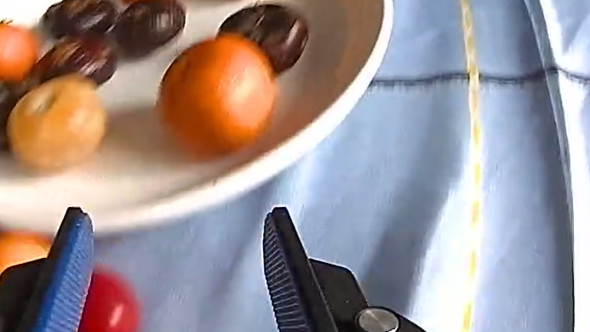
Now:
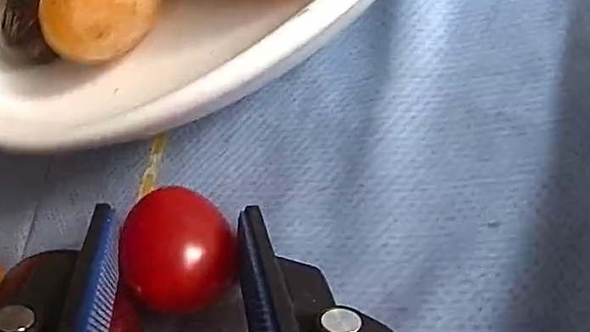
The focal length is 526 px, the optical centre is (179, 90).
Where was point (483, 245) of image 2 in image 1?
out of view
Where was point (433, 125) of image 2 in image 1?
hidden
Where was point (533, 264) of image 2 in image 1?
out of view
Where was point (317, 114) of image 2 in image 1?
[199, 250]
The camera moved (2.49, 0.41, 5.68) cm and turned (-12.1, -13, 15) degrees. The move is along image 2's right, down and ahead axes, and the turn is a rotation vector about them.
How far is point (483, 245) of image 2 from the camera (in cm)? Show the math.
In image 1: out of view, so can't triangulate
Estimated depth ≈ 9.2 cm
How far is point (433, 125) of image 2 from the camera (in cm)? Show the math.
In image 1: hidden, so can't triangulate
Estimated depth ≈ 11.3 cm
